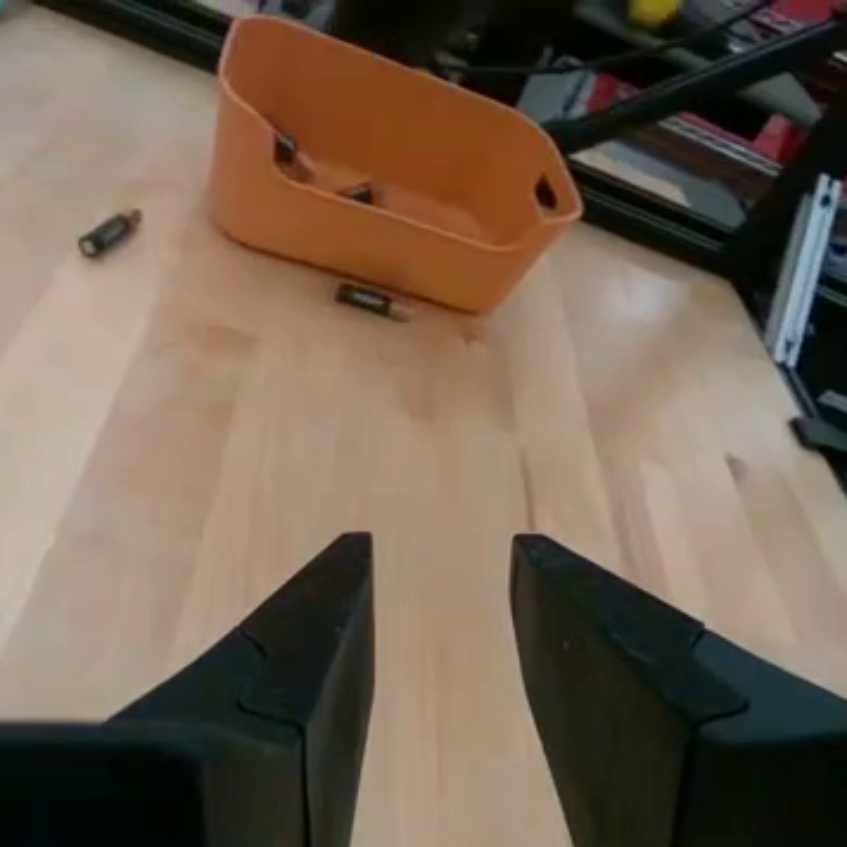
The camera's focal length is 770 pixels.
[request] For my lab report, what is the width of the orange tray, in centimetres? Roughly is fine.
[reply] Approx. 19 centimetres.
